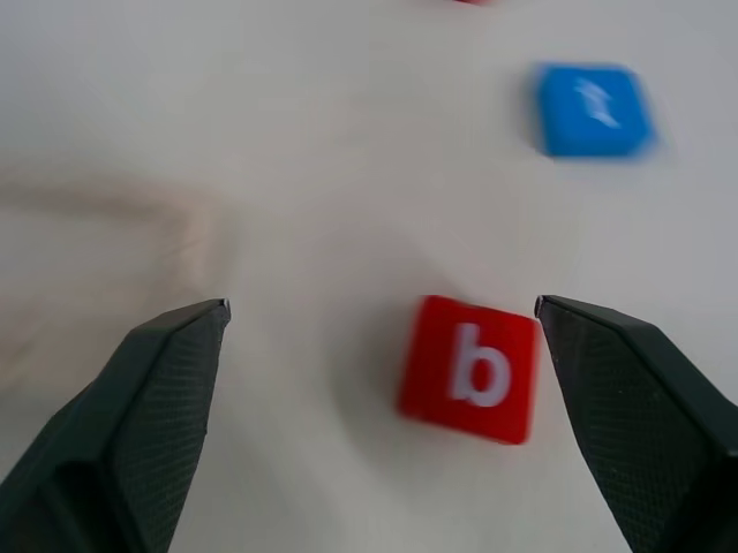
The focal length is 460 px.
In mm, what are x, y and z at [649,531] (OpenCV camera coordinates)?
(42, 38, 66)

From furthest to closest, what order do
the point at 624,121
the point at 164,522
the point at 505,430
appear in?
the point at 624,121 > the point at 505,430 > the point at 164,522

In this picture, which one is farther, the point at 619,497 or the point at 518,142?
the point at 518,142

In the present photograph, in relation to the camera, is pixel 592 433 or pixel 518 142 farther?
pixel 518 142

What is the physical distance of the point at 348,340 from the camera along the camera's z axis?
124mm

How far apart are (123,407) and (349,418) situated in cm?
6.6

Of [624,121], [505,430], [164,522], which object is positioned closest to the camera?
[164,522]

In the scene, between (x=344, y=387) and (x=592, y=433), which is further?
(x=344, y=387)

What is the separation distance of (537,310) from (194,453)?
0.085m

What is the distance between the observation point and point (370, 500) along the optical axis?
0.110 metres

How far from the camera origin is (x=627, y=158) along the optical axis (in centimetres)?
14.9

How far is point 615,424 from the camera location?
2.95 inches

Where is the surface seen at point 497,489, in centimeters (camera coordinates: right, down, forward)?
(3.3, 5.1, 10.9)

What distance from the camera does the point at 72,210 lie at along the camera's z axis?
141 millimetres

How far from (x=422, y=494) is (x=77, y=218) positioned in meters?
0.129

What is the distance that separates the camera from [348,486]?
0.110 metres

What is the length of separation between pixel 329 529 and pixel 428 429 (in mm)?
33

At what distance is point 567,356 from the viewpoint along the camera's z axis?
93 mm

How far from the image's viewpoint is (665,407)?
6.3cm

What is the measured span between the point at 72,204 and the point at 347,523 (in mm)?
124

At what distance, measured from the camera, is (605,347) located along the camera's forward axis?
76mm

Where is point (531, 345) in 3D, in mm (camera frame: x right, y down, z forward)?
(42, 17, 114)

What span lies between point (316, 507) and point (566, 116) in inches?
5.43
